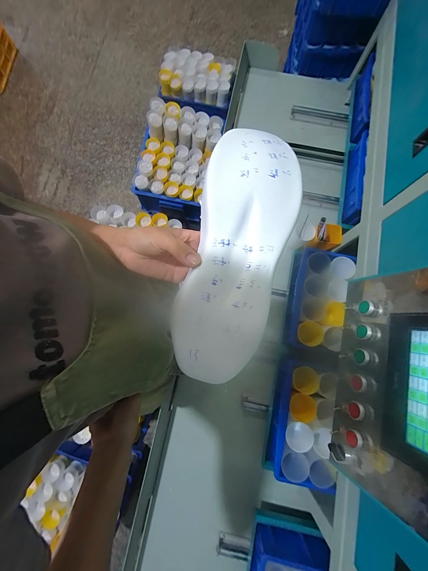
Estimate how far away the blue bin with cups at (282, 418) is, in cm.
59.4
